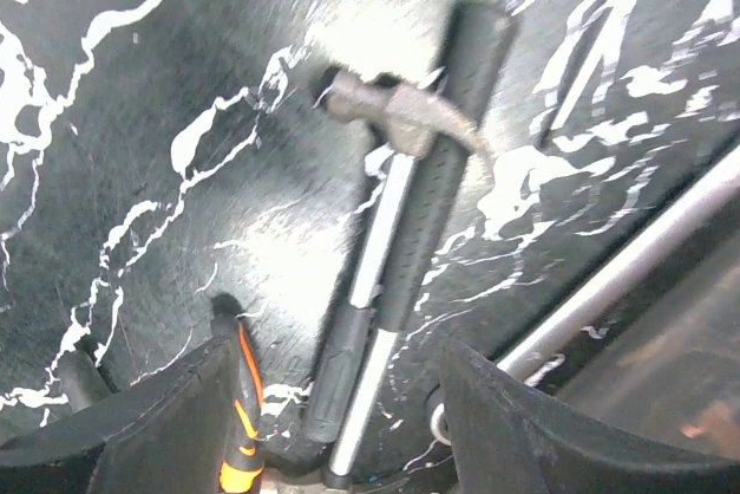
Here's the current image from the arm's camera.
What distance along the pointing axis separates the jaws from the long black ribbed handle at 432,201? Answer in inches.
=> 2.6
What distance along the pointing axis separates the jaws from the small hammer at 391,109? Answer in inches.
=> 3.0
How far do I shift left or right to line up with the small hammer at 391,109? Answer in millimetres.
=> right by 18
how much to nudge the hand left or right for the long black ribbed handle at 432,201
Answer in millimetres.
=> right by 35
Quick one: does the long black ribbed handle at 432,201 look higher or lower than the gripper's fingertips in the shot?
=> higher
